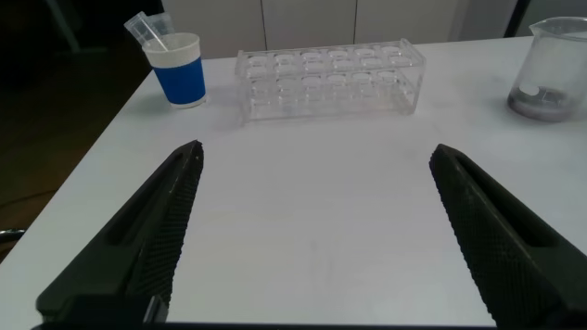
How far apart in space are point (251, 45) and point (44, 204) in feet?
4.036

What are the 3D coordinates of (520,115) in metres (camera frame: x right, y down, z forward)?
(0.298, -0.065, 0.394)

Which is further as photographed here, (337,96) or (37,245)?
(337,96)

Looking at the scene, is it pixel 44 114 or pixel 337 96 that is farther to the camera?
pixel 44 114

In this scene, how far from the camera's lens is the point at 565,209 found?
0.910 feet

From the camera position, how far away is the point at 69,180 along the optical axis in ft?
1.133

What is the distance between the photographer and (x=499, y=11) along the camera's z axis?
1.169 meters

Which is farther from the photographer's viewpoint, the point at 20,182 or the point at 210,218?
the point at 20,182

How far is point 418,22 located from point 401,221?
110.2 centimetres

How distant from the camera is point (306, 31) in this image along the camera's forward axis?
1.327m

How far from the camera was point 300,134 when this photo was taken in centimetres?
38.7

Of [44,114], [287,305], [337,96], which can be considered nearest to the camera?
[287,305]

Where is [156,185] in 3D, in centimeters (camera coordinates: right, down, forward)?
(-4.1, 0.6, 8.9)

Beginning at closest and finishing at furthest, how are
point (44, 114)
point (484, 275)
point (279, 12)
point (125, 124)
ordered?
1. point (484, 275)
2. point (125, 124)
3. point (279, 12)
4. point (44, 114)

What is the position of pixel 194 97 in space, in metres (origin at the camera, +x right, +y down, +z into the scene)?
(-0.150, -0.102, 0.449)

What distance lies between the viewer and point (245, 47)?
131.1cm

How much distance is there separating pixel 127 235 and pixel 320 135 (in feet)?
1.054

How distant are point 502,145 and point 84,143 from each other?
2.046 m

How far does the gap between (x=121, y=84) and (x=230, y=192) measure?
243.9 cm

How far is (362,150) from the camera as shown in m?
0.357

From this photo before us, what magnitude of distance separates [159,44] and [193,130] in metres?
0.135

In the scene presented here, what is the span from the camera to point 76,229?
290 millimetres

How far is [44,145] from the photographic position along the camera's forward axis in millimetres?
1760
